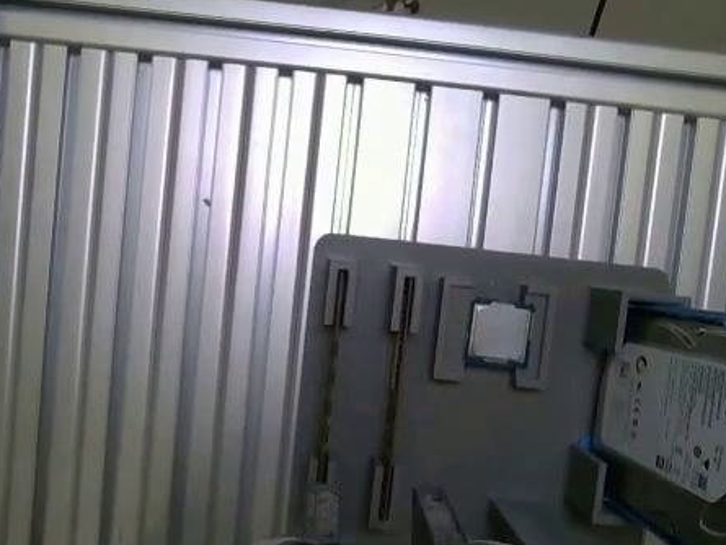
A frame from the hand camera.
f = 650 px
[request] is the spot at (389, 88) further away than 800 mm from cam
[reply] no
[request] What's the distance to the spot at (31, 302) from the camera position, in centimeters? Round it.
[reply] It's about 36 cm away.
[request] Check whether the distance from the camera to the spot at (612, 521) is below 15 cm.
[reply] no
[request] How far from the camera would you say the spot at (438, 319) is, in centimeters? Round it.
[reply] Looks like 37 cm.
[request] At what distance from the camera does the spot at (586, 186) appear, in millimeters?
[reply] It's 383 mm away.
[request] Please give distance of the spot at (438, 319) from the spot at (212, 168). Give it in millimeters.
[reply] It comes to 153 mm.
